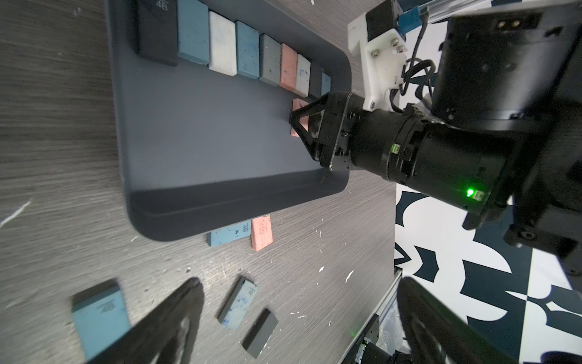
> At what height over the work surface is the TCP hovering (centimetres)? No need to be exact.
14
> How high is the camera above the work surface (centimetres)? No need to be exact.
20
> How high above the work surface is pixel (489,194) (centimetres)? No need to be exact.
20
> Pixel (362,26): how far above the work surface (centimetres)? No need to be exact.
10
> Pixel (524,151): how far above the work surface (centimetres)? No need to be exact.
21
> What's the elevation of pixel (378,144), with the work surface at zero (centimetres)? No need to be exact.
13
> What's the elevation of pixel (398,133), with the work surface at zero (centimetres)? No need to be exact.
15
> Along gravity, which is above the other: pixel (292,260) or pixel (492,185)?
pixel (492,185)
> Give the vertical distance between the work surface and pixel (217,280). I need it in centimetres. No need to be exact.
0
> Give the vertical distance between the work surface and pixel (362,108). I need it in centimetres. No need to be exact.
11
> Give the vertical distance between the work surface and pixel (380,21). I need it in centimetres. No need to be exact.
12
